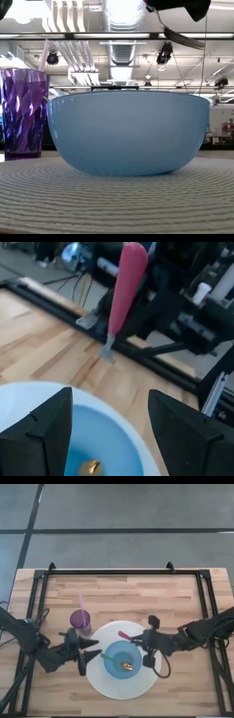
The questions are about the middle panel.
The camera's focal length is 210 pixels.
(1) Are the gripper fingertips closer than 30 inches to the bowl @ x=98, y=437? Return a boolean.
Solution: true
